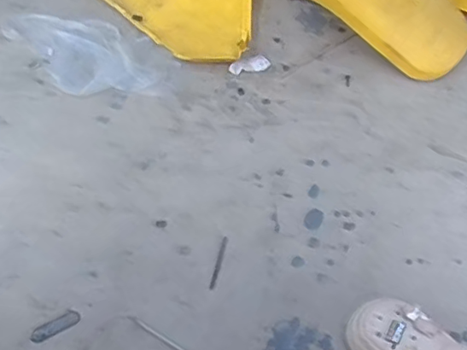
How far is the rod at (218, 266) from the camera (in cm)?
91.1
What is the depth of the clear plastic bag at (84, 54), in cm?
115.6
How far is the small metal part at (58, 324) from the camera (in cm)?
82.8
